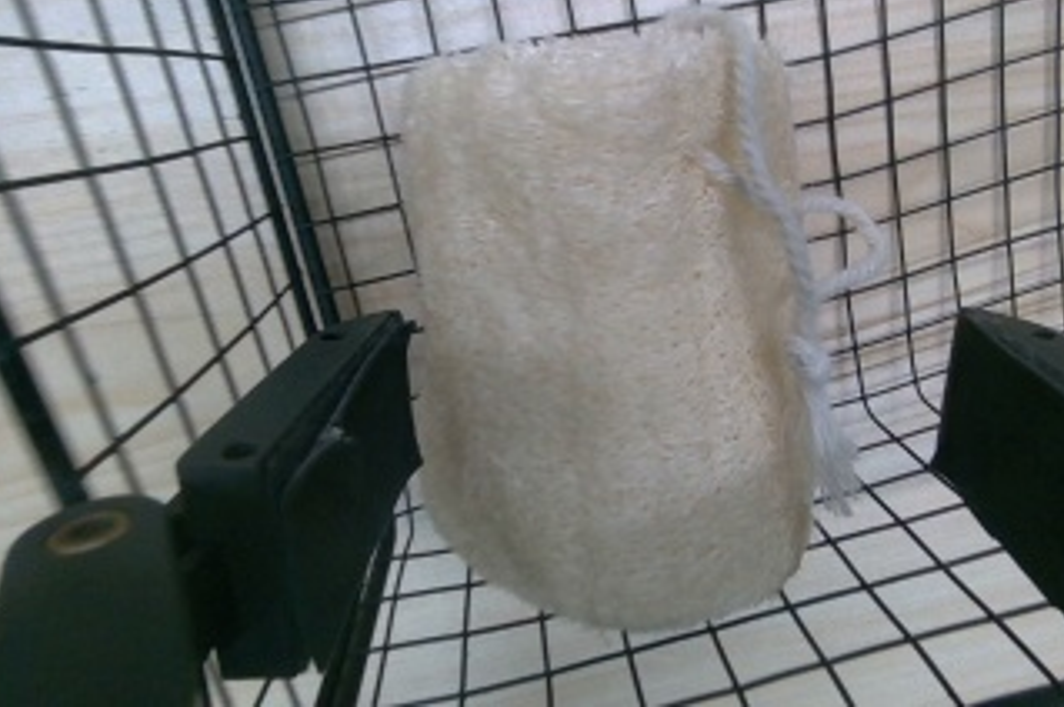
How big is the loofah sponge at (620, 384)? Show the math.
Real span ≈ 7.5 cm
Edge pixels: (584, 39), (646, 629)
Apparent span = √((646 - 584)² + (629 - 39)²) = 593 px
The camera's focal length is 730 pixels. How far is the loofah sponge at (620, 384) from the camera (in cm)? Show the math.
Distance from the camera = focal length × real span / apparent span = 730 × 7.5 / 593 = 9.2 cm
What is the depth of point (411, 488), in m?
0.16
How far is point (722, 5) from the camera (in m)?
0.14
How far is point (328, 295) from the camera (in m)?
0.14
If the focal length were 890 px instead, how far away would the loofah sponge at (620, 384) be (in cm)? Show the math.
Distance from the camera = focal length × real span / apparent span = 890 × 7.5 / 593 = 11.3 cm
